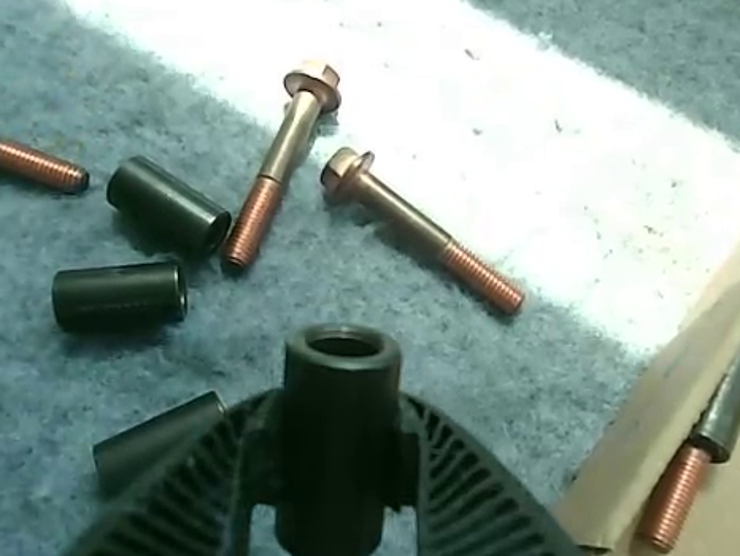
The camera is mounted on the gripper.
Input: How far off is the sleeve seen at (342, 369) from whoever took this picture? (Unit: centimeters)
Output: 11.7
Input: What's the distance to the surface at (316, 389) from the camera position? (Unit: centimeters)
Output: 11.8
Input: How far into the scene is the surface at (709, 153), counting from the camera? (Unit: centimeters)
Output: 26.0
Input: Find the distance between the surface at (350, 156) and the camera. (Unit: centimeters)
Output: 22.4
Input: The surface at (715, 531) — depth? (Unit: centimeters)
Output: 20.4
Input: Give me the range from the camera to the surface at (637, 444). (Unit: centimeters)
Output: 17.4
